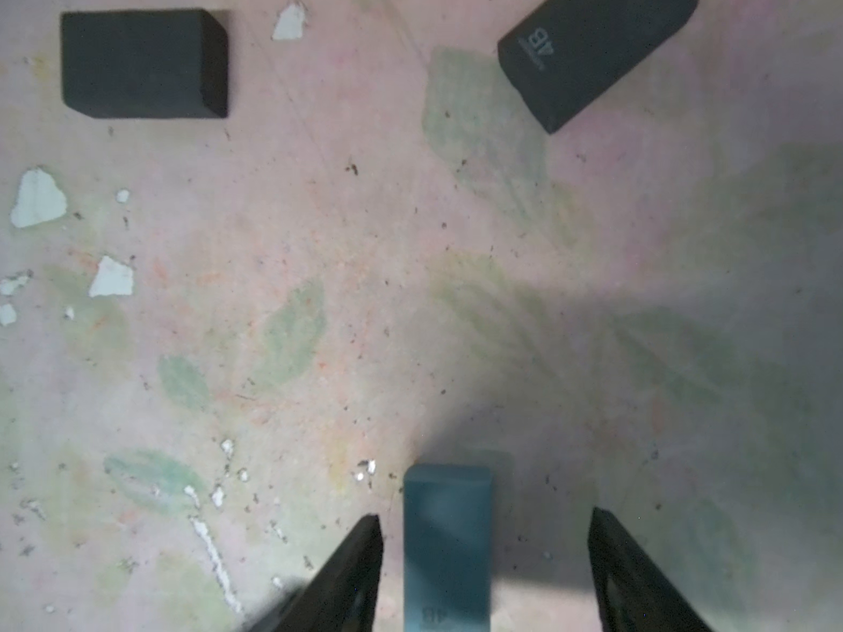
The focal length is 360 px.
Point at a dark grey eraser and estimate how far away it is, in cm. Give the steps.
Pixel: (143, 63)
Opposite edges: (60, 63), (228, 63)
Size in the image = 228 - 60 = 168 px
True size ≈ 4.6 cm
Distance from the camera = focal length · true size / size in the image = 360 · 4.6 / 168 = 9.9 cm
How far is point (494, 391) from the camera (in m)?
0.107
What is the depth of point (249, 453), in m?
0.115
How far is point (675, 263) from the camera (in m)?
0.101
